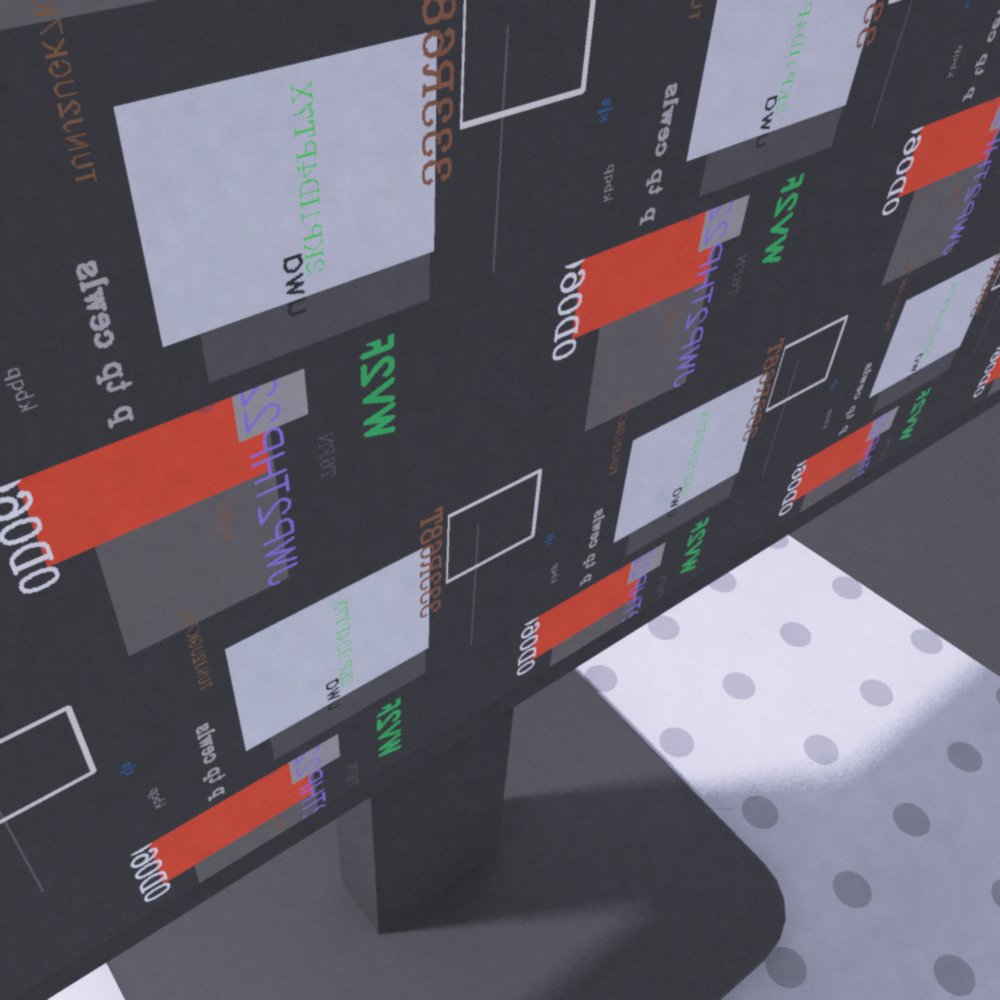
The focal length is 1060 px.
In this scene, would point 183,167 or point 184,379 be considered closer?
point 183,167

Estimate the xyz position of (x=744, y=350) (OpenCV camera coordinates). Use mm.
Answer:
(64, -39, 279)

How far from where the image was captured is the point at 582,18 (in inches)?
6.99

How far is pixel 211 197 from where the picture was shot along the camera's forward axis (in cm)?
15.4

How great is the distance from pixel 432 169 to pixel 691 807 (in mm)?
324

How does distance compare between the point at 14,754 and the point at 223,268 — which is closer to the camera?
the point at 223,268

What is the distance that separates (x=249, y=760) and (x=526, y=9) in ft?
0.562

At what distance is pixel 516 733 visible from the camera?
0.451 meters

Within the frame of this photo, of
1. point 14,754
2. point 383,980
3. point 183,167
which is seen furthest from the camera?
point 383,980

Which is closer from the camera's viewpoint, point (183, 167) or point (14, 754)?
point (183, 167)

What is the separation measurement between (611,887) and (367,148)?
0.320m

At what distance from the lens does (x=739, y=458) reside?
1.038 ft

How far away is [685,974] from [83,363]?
32.3cm

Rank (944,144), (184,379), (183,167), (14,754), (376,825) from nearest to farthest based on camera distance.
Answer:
(183,167), (184,379), (14,754), (944,144), (376,825)

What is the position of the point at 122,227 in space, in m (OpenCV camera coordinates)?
(-0.053, -0.038, 0.148)

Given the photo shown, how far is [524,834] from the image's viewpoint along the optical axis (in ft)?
1.373

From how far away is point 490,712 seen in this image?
0.314 meters

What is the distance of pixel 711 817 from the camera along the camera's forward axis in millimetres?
428

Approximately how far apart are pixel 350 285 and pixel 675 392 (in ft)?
0.374

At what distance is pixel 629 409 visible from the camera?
10.27 inches

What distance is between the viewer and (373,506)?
22.0 centimetres

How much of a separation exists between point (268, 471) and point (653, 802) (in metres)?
0.289

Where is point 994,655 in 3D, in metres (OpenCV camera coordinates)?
(0.632, 0.199, 1.357)
